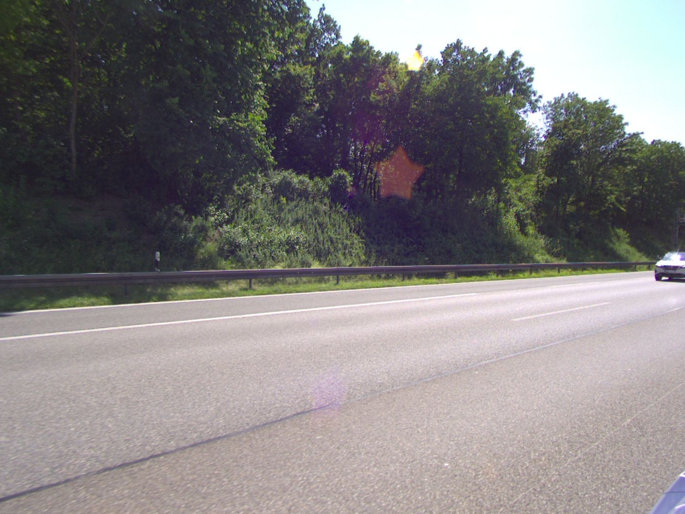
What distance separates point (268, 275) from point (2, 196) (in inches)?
395

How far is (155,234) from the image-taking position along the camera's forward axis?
18.3 m

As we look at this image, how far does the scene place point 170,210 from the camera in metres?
18.4

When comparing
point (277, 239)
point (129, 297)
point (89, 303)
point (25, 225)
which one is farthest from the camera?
point (277, 239)

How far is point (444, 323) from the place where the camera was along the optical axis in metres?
9.35

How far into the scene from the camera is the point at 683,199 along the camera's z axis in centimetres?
7528

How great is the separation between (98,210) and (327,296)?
10.7 metres

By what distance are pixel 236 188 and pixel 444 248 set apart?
13280 millimetres

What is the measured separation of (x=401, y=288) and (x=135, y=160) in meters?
14.5

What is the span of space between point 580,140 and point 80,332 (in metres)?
48.5

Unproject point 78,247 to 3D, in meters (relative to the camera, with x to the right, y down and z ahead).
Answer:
(-9.02, -0.30, 15.21)

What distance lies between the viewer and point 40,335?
759 cm

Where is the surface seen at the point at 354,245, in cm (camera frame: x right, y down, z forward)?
(62, -59, 2408)

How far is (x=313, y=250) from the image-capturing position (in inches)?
887

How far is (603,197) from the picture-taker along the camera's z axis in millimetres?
57543

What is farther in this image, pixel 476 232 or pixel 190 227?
pixel 476 232

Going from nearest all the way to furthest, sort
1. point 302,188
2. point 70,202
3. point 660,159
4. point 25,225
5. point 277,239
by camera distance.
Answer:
point 25,225
point 70,202
point 277,239
point 302,188
point 660,159

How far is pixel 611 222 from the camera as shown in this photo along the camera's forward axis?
55.5 m

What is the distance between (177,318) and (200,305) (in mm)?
2363

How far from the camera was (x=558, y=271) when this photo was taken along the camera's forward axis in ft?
101

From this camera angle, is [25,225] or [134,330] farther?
[25,225]

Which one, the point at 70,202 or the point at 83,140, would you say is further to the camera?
the point at 83,140

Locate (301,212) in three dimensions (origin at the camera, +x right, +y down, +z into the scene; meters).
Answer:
(-2.21, -2.28, 24.20)
